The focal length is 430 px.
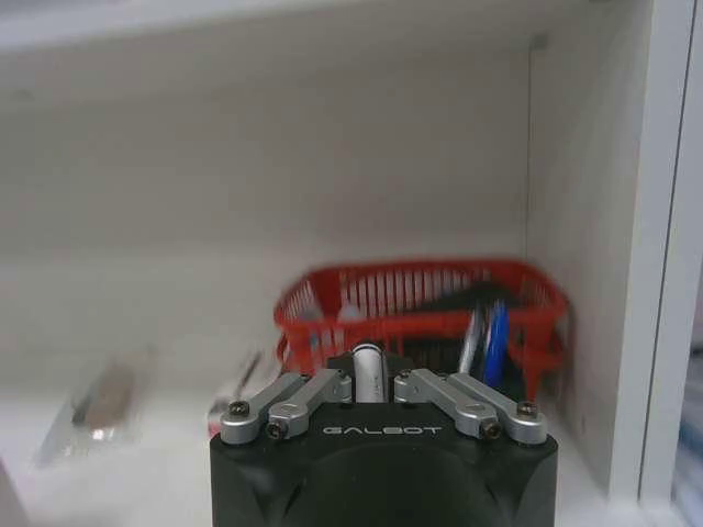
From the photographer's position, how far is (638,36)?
228mm

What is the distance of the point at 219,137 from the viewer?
504 millimetres

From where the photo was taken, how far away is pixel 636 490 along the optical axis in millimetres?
288

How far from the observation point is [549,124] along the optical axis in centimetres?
38.4

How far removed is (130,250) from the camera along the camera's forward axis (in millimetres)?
565

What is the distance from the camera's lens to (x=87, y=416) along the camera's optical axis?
0.434 m

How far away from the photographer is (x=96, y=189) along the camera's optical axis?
547 millimetres

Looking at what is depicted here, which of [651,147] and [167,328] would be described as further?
[167,328]

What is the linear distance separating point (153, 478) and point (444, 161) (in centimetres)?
41.6

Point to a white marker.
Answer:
(367, 369)

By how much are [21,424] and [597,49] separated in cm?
62.2

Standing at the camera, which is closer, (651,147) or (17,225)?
(651,147)

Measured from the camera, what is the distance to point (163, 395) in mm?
484

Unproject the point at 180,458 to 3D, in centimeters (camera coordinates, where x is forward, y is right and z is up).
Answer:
(37.9, -14.7, -17.0)

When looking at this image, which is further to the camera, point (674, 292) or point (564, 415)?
point (564, 415)

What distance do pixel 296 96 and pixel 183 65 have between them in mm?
149

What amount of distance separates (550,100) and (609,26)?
119mm

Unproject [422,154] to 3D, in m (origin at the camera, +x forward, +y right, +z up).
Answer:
(0.476, 0.084, 0.125)
